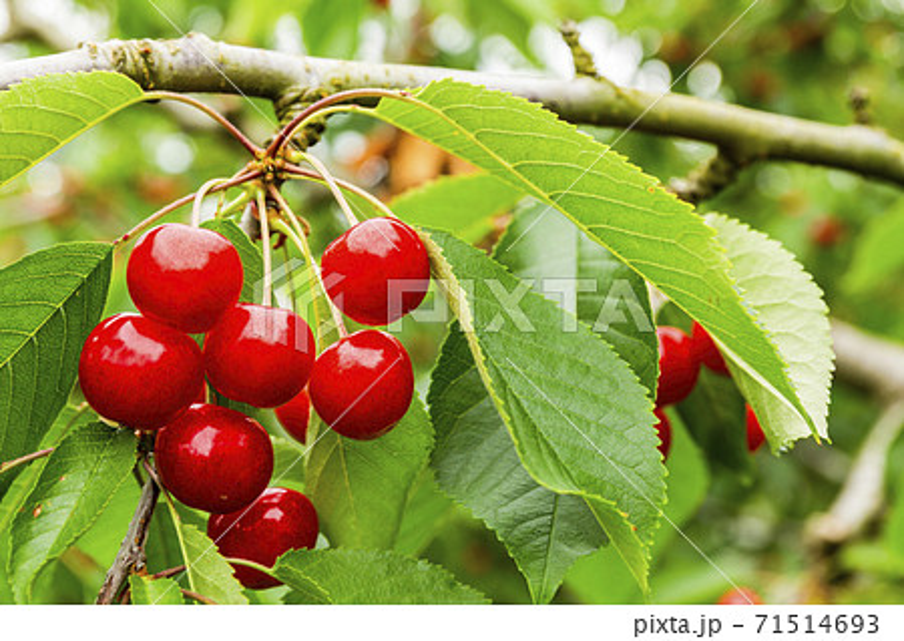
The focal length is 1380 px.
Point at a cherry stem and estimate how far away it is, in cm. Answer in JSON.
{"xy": [306, 254], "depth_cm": 25.3}
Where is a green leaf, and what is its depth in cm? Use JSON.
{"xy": [597, 205], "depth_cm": 23.9}
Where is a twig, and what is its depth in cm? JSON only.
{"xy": [131, 545], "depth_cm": 23.6}
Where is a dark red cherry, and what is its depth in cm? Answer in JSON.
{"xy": [139, 370], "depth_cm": 22.7}
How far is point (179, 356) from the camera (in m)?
0.232
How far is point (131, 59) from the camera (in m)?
0.272
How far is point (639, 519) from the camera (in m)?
0.236
